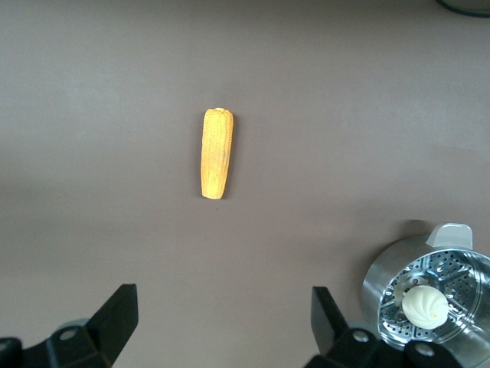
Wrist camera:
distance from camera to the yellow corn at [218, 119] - 49 cm.
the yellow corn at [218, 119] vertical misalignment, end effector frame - Up 13 cm.
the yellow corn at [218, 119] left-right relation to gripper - Left.
